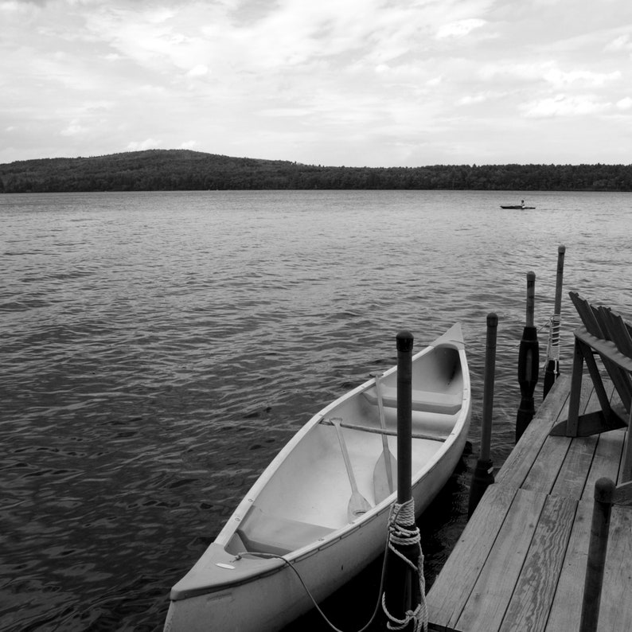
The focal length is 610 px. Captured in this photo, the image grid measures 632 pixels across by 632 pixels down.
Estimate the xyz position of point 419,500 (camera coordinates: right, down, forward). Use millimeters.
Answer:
(1221, 2183, 7238)

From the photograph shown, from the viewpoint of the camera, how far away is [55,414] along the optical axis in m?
11.0

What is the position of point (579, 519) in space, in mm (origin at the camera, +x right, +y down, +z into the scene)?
(2404, 1853, 5566)

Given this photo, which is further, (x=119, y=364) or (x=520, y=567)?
(x=119, y=364)

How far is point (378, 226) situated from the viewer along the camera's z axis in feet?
184

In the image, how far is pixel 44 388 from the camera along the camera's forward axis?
1225 centimetres

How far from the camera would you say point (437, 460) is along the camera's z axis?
286 inches

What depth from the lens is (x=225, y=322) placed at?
18.0 m

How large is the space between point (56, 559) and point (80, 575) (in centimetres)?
48

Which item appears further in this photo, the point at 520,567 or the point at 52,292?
the point at 52,292

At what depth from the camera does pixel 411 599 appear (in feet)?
15.7

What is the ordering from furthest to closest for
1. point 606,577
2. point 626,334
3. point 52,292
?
point 52,292 > point 626,334 > point 606,577

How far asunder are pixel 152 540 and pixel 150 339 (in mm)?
9077

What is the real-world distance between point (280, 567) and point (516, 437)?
234 inches

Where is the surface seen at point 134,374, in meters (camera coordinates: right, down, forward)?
(-3.90, 1.25, 13.09)

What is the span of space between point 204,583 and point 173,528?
3.19 metres

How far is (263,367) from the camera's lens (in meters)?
13.8

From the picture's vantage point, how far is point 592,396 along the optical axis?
8781mm

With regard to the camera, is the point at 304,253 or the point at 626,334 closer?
the point at 626,334

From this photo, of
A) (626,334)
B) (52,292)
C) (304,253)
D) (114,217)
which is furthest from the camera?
(114,217)

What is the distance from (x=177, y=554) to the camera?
7188 mm

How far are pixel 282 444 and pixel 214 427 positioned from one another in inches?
51.7

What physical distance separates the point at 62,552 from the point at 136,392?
199 inches
